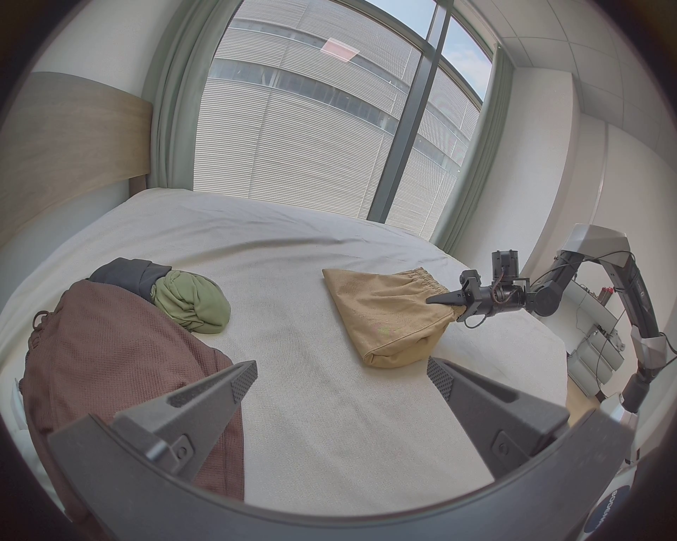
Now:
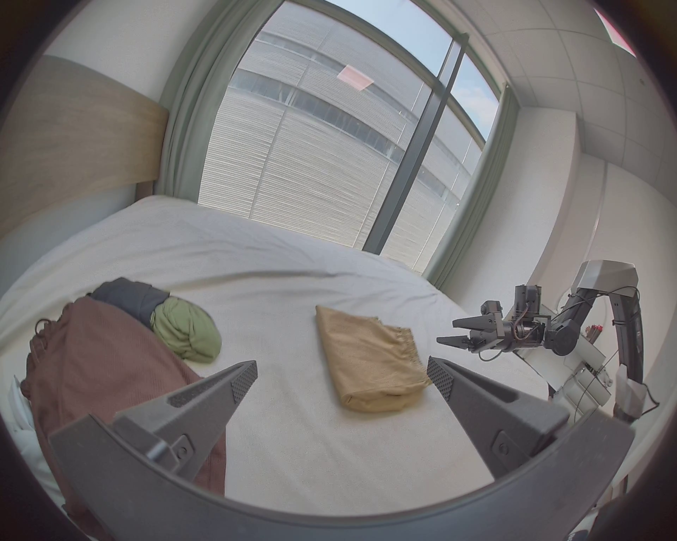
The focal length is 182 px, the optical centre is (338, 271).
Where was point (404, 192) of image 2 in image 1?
[402, 162]
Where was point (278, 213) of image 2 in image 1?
[276, 195]
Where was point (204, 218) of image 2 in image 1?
[201, 202]
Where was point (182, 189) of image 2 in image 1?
[175, 179]
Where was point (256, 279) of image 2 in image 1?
[262, 251]
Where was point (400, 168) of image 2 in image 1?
[396, 139]
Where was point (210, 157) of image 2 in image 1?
[201, 147]
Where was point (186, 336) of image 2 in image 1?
[190, 305]
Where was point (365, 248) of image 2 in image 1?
[369, 219]
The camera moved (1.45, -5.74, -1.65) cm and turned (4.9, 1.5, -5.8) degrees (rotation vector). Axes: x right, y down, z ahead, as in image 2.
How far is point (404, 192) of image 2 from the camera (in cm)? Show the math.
Match in image 1: (402, 162)
Lens distortion: too large to triangulate
Depth: about 133.5 cm
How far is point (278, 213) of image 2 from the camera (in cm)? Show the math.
Match in image 1: (276, 195)
Lens distortion: small
With the camera's turn undone = (276, 195) rotated by (-4.9, -1.5, 5.8) degrees = (280, 206)
Disparity in y = 206 - 213 = -7 px, too small to triangulate
Depth: about 119.1 cm
